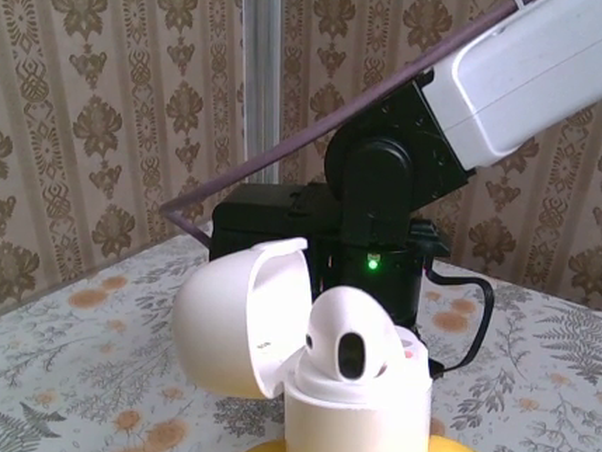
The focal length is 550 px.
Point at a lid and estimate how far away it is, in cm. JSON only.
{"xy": [243, 305], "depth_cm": 6.9}
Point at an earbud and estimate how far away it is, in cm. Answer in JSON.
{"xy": [352, 336], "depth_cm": 7.1}
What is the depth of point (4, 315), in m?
0.57
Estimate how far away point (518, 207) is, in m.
0.73
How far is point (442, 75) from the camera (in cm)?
25.6
